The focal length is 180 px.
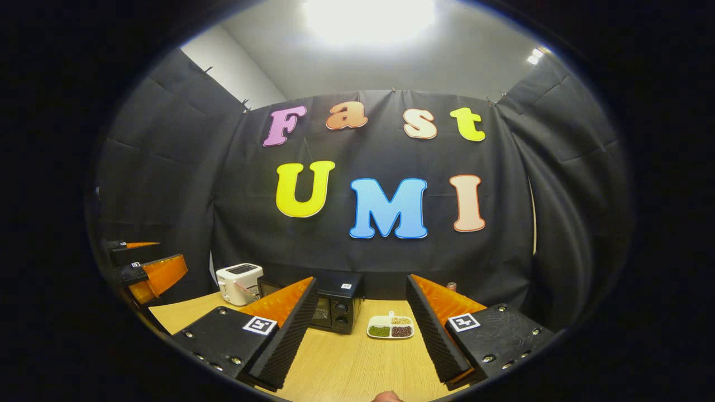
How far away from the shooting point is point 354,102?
932mm

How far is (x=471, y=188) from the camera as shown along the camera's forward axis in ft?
2.352

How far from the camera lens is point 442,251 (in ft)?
2.227

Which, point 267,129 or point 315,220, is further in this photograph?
point 267,129

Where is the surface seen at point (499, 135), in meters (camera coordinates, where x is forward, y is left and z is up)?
(0.739, -0.825, 0.464)

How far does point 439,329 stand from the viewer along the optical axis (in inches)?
2.56

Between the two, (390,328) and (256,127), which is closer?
(390,328)

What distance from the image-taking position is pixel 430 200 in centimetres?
73.2

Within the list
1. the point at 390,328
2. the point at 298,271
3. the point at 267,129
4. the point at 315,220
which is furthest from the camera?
the point at 267,129

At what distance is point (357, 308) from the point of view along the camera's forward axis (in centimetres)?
49.8

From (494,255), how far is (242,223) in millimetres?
1301

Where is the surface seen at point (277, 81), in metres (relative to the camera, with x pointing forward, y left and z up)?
(1.930, 1.292, 2.192)

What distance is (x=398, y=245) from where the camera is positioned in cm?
71.0

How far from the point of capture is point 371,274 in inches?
27.61

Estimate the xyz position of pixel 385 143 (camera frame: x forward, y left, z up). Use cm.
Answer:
(81.8, -12.6, 33.9)

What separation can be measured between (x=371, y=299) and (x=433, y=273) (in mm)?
310

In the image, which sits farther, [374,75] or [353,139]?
[374,75]

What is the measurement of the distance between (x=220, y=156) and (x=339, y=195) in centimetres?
86.0

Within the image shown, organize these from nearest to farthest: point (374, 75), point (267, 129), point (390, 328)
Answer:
point (390, 328) → point (267, 129) → point (374, 75)

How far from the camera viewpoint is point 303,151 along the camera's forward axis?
87.5 cm

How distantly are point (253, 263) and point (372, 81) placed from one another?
2.677 meters

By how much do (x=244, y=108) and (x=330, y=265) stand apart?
1.611m

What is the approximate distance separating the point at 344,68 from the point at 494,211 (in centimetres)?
254.2
